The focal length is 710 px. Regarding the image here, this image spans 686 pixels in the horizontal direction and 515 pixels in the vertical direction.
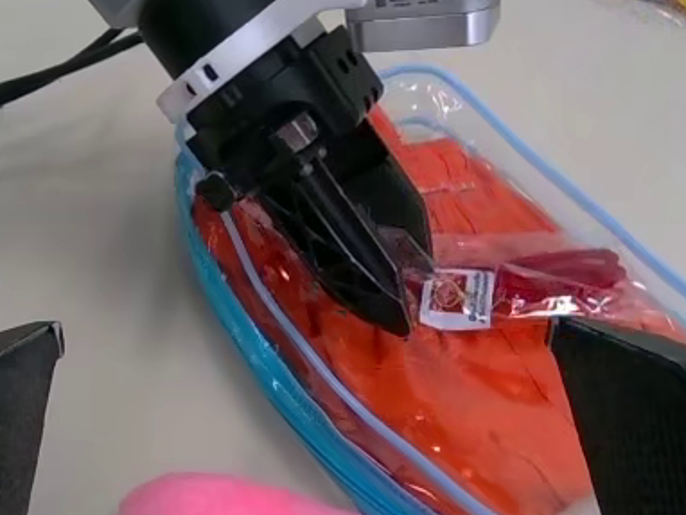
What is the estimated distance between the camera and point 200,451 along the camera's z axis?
0.234 meters

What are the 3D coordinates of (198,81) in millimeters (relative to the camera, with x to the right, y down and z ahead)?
(-43, -52, 208)

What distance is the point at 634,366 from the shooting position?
82 mm

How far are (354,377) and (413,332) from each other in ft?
0.104

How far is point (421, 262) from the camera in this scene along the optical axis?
270mm

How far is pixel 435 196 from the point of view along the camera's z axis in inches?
13.13

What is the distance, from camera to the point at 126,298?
278 millimetres

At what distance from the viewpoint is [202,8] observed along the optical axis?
0.703 feet

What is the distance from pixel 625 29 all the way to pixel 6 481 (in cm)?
62.5

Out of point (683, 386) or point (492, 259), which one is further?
point (492, 259)

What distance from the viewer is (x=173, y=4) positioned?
0.215 meters

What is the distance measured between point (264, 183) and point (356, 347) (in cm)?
7.0

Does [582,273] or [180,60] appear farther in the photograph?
[582,273]

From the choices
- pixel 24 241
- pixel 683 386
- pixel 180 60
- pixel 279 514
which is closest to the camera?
pixel 683 386

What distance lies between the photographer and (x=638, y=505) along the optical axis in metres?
0.081

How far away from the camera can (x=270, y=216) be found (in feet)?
0.773

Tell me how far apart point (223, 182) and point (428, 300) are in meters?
0.094

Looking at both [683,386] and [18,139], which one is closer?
[683,386]

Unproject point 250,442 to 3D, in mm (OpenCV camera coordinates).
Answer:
(-32, 64, 240)

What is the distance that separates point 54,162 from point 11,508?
28.4 cm

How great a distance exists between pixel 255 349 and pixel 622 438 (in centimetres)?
17.8

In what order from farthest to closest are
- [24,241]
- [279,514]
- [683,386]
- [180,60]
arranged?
[24,241]
[180,60]
[279,514]
[683,386]

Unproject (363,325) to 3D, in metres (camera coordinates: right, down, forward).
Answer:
(0.007, 0.025, 0.260)
